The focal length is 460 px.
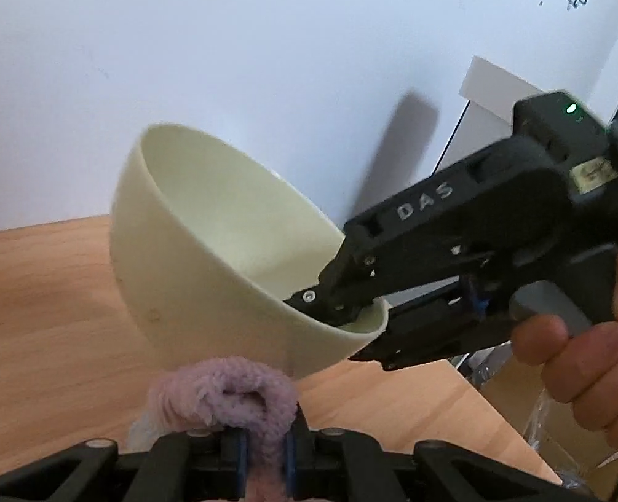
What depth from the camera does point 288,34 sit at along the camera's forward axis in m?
0.472

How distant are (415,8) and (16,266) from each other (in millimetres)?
583

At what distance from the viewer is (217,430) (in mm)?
105

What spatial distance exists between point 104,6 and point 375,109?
0.425 m

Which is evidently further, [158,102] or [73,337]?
[158,102]

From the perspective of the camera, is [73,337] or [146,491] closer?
[146,491]

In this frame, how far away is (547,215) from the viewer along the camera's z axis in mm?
183

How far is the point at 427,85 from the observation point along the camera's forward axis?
2.289 ft

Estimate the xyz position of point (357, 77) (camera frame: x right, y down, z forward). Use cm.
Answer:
(6.8, -23.4, 58.6)

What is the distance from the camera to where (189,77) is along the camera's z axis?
42.9 cm

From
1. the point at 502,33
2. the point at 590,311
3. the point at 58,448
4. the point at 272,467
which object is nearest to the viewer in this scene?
the point at 272,467

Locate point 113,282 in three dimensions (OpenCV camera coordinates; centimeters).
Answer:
(-17.2, 2.6, 38.1)

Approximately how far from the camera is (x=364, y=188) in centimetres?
75.7

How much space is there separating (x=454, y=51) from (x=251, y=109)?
0.394 m

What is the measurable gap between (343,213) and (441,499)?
697 millimetres

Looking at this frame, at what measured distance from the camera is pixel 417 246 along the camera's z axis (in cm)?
18.8

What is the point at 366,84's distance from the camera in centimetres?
60.7

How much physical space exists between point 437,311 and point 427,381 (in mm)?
249

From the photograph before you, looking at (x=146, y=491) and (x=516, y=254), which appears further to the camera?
(x=516, y=254)

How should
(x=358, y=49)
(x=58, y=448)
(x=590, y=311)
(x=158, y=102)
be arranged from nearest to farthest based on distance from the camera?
1. (x=590, y=311)
2. (x=58, y=448)
3. (x=158, y=102)
4. (x=358, y=49)

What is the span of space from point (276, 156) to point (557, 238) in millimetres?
440

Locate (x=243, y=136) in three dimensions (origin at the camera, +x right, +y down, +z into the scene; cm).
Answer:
(-7.5, -13.5, 52.7)

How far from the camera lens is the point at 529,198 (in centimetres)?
17.8
